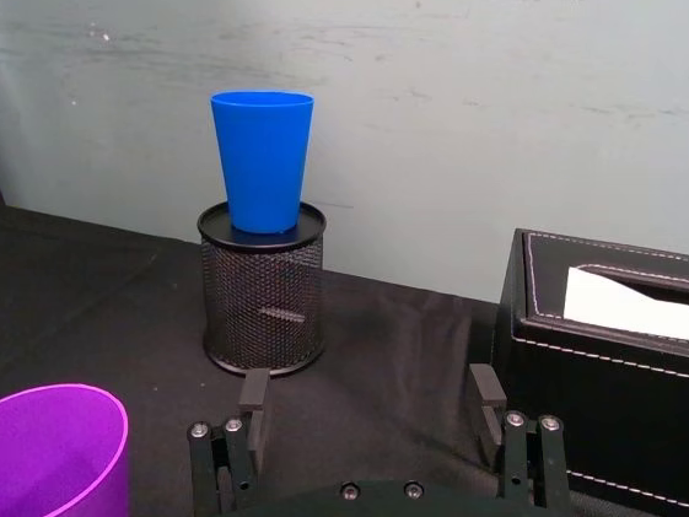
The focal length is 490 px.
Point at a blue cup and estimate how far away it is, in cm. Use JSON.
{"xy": [263, 161], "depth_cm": 28.0}
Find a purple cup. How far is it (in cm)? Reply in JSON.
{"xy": [33, 451], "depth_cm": 18.8}
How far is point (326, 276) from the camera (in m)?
0.456
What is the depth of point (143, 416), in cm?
28.6
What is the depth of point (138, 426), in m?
0.280
